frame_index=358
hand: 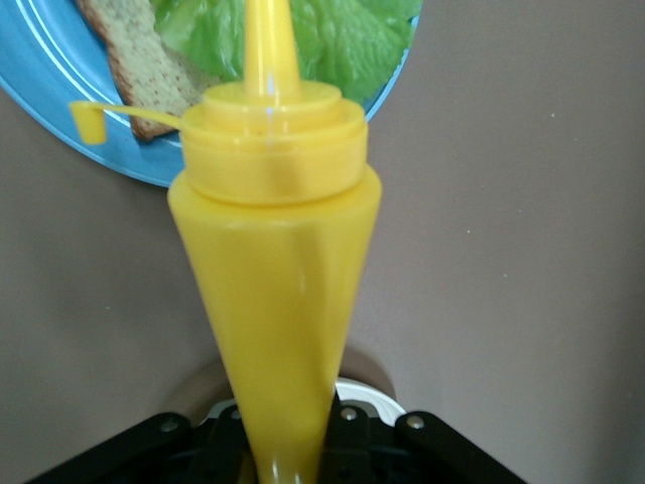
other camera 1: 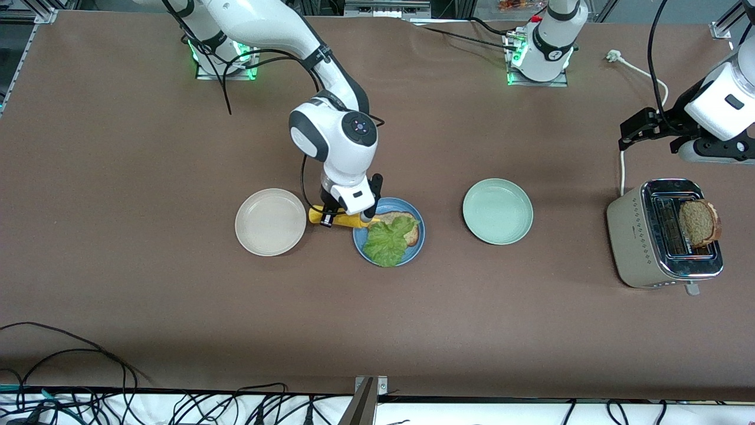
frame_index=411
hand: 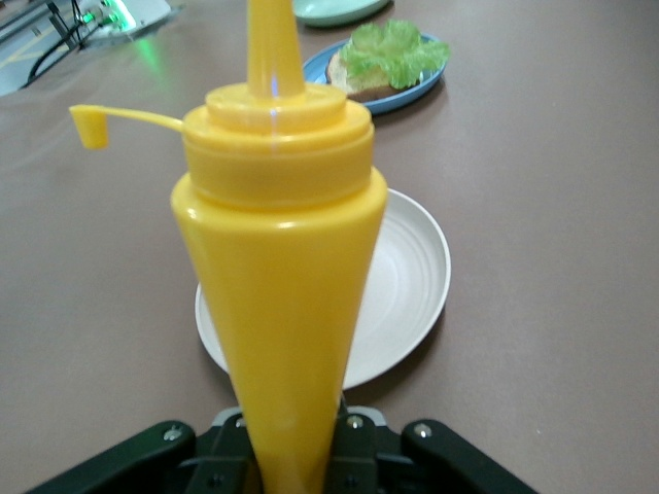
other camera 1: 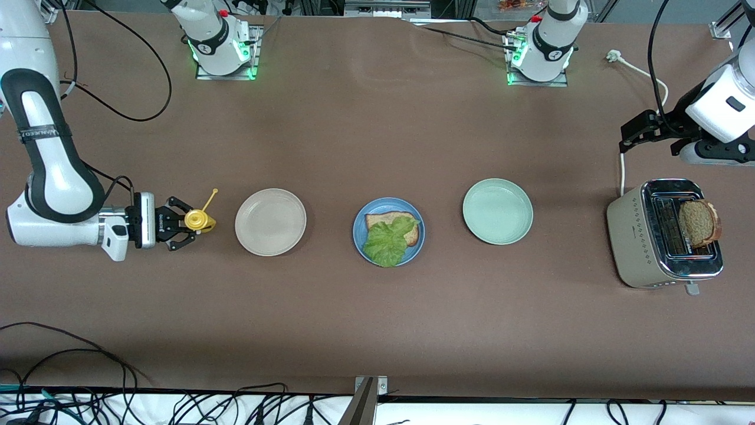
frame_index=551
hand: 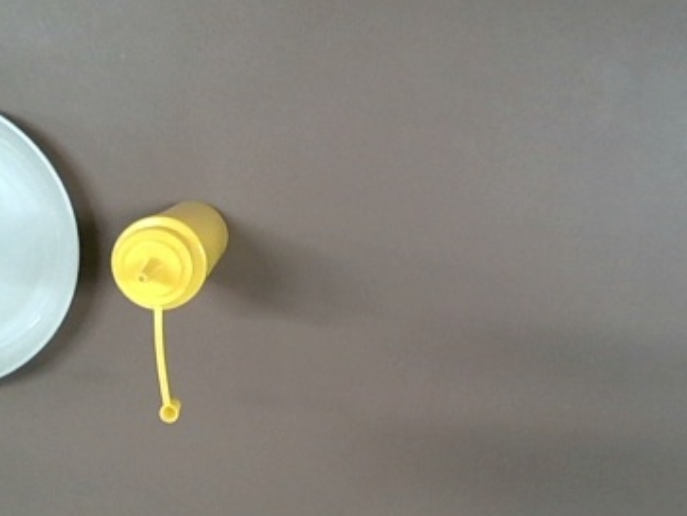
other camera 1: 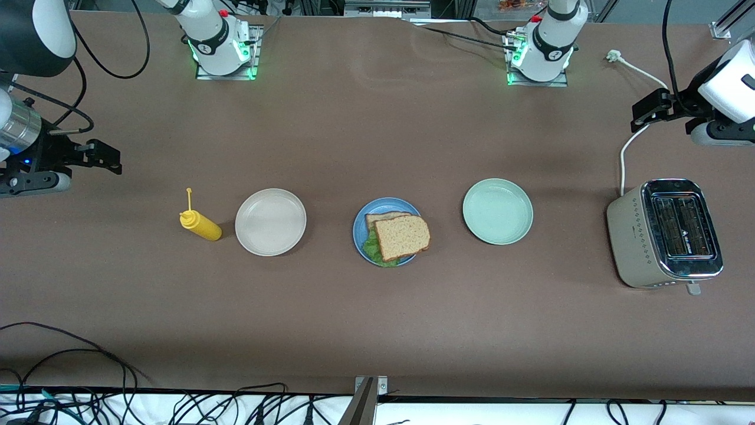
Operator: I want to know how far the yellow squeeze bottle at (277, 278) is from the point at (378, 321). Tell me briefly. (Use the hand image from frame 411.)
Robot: Around 22.3 cm.
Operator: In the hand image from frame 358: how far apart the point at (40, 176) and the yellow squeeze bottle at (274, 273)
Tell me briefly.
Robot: I'd say 19.1 cm.
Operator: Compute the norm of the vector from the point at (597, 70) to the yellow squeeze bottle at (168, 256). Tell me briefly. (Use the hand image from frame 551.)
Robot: approx 31.7 cm
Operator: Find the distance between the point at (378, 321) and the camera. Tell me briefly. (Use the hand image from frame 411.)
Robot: That's 28.8 cm.
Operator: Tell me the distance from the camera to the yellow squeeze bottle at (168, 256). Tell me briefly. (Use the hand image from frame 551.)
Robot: Maybe 35.5 cm.
